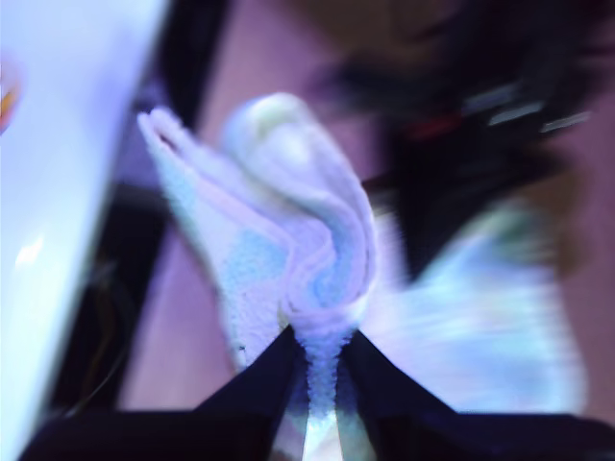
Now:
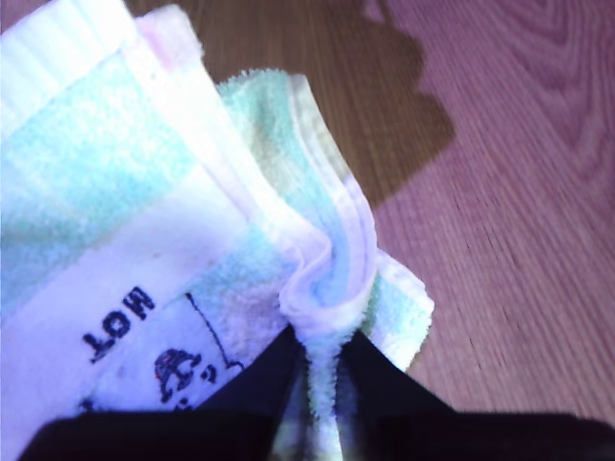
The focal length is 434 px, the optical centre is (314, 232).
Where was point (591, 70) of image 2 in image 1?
out of view
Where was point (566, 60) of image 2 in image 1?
out of view
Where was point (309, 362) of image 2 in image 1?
moved
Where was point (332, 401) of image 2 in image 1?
moved
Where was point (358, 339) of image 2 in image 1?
on the gripper
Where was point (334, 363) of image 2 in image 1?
moved
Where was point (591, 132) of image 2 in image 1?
out of view
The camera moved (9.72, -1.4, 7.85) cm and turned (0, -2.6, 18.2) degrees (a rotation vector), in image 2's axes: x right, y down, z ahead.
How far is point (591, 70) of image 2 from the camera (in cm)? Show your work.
In image 1: out of view, so can't triangulate
Depth ~ 19.9 cm
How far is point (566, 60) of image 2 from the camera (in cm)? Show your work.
In image 1: out of view, so can't triangulate
Depth ~ 20.0 cm
